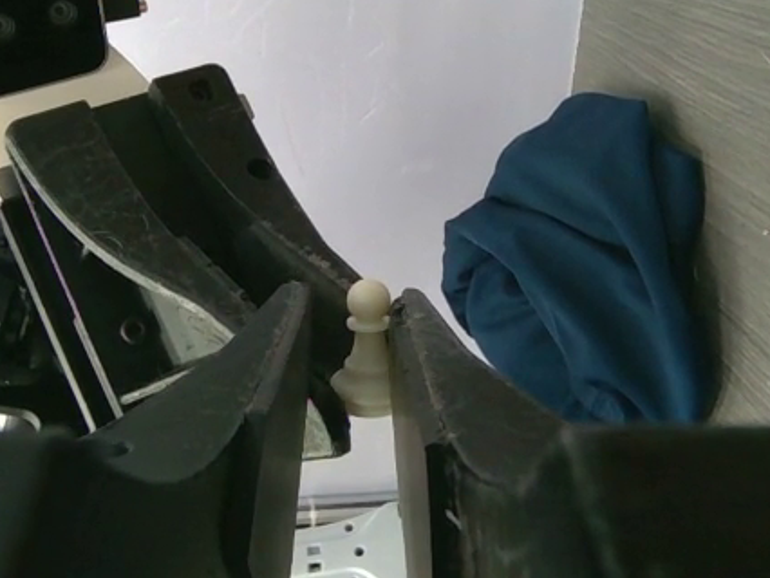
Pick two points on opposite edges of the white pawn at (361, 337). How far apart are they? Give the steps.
Physical size: about 2.5 cm
Opposite edges: (360, 416), (362, 280)
Size in pixels = sqrt((362 - 360)^2 + (416 - 280)^2) = 136 px
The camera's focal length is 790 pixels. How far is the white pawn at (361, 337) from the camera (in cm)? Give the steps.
Distance = focal length * physical size / size in pixels = 790 * 2.5 / 136 = 14.5 cm
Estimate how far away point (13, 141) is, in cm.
19.6
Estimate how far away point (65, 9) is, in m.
0.228
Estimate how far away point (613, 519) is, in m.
0.031
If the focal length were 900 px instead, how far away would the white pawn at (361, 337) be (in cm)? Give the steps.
Distance = focal length * physical size / size in pixels = 900 * 2.5 / 136 = 16.5 cm
